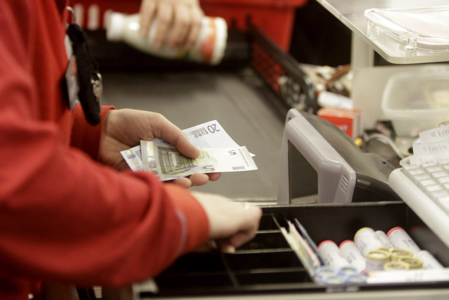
Of the plastic bottle located at [197, 53] and the euro banknote located at [195, 136], which one is farther from the camera?
Options: the euro banknote | the plastic bottle
Answer: the plastic bottle
The plastic bottle located at [197, 53] less wide than 32 millimetres?
Options: No | Yes
Answer: No
What's the span of the plastic bottle located at [197, 53] along its longest direction?
Options: 211 millimetres | 429 millimetres | 872 millimetres | 104 millimetres
Answer: 211 millimetres
Please estimate the real-world length of the euro banknote located at [195, 136], taking its longest visible dimension.
Options: 67 millimetres | 117 millimetres
Answer: 117 millimetres
